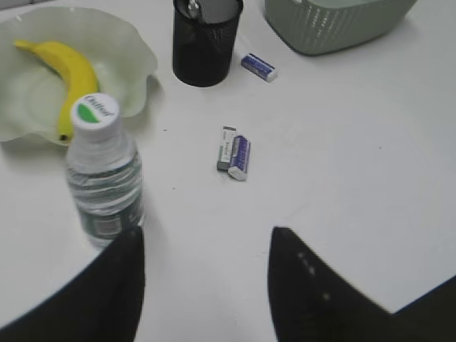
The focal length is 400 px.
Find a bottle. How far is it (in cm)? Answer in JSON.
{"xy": [103, 158], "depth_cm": 27.5}
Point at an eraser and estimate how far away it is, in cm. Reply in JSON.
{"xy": [238, 169], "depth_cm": 42.4}
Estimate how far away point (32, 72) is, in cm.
50.0
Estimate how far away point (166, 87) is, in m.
0.507
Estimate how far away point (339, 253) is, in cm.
39.5
